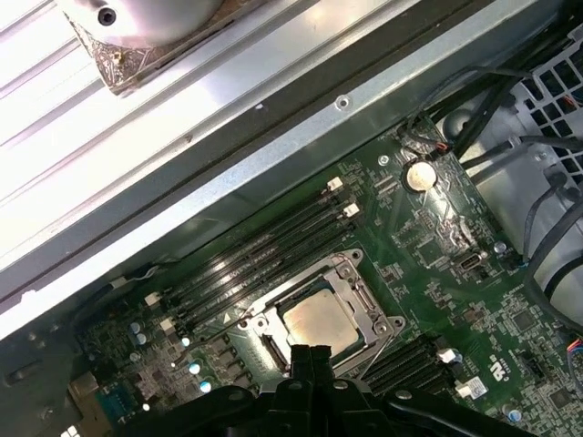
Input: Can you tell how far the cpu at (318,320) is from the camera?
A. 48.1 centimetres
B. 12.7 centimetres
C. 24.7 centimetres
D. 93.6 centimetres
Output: C.
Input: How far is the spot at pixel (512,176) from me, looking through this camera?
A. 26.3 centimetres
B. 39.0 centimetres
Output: A.
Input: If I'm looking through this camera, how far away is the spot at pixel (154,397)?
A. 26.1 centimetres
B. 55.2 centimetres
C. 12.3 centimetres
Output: A.
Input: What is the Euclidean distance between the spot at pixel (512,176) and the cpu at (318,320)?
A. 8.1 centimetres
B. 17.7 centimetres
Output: B.
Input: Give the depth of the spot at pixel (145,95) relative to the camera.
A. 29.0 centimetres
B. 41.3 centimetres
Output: A.
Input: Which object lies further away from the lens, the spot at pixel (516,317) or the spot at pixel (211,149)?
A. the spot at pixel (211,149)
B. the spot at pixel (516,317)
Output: B.
